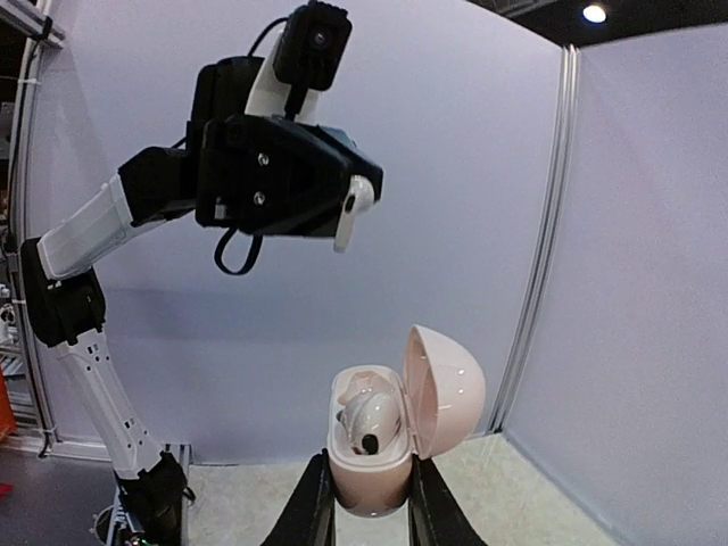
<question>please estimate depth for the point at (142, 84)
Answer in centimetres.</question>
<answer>49 centimetres from the camera.</answer>
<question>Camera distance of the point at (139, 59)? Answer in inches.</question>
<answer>About 19 inches from the camera.</answer>
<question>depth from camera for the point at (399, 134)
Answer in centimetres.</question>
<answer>Looks like 64 centimetres.</answer>
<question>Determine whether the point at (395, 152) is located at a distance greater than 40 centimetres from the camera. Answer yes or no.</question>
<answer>yes</answer>
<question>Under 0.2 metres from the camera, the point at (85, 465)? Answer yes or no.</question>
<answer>no</answer>
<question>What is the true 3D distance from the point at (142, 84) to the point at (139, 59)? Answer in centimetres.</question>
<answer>roughly 4 centimetres</answer>
